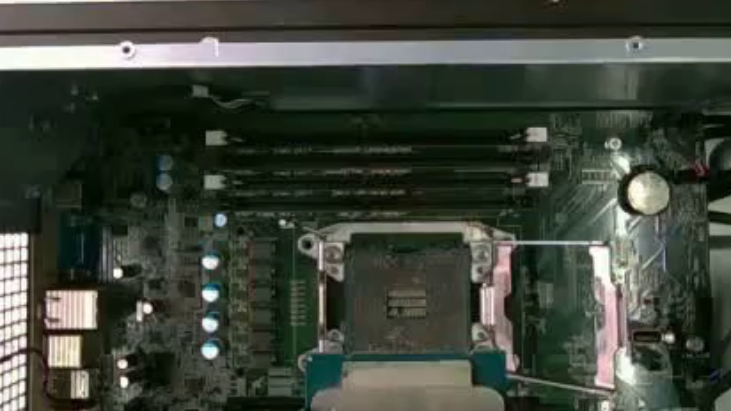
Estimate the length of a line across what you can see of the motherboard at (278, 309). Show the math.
Real size ≈ 30.1 cm
Edge pixels: (46, 306), (708, 316)
Size in pixels = √((708 − 46)² + (316 − 306)²) = 662 px
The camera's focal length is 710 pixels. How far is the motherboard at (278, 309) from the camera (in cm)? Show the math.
Depth = focal length × real size / size in pixels = 710 × 30.1 / 662 = 32.3 cm
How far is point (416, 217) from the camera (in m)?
0.33
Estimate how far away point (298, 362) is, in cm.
33.1
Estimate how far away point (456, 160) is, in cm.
33.4
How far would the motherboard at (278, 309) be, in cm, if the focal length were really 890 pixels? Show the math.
Depth = focal length × real size / size in pixels = 890 × 30.1 / 662 = 40.5 cm
